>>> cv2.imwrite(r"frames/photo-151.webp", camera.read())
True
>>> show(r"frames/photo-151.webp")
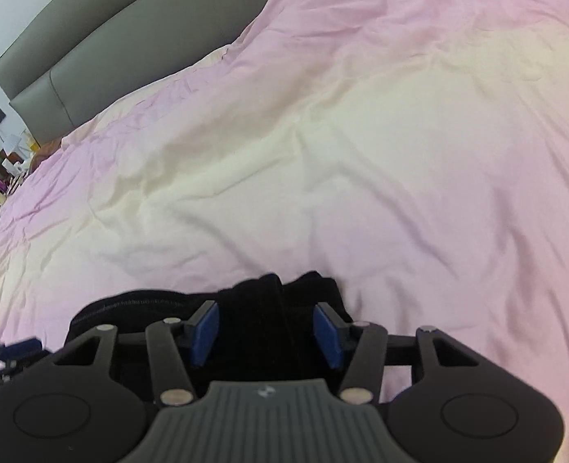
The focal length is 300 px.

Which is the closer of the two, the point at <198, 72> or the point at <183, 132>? point at <183, 132>
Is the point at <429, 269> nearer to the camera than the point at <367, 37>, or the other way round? point at <429, 269>
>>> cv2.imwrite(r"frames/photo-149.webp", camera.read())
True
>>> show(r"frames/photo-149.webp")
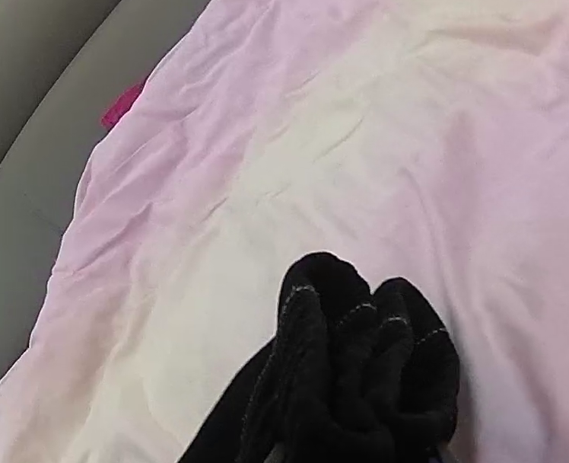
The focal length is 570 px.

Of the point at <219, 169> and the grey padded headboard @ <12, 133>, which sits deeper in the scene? grey padded headboard @ <12, 133>
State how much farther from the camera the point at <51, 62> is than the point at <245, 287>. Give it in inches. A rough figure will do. 22
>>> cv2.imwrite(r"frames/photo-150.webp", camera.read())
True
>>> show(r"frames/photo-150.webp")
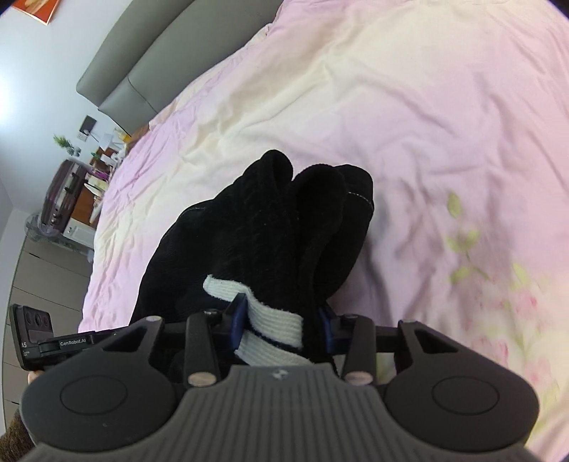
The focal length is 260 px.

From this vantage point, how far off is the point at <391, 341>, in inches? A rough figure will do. 3
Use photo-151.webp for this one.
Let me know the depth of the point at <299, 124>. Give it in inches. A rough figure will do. 14
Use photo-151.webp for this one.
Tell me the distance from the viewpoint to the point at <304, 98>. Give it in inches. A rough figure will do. 15
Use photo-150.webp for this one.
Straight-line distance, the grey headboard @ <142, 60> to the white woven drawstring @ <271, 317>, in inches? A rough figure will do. 48
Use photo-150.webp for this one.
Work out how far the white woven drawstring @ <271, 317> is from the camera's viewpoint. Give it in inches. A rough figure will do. 5
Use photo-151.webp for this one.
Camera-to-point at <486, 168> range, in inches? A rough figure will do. 10
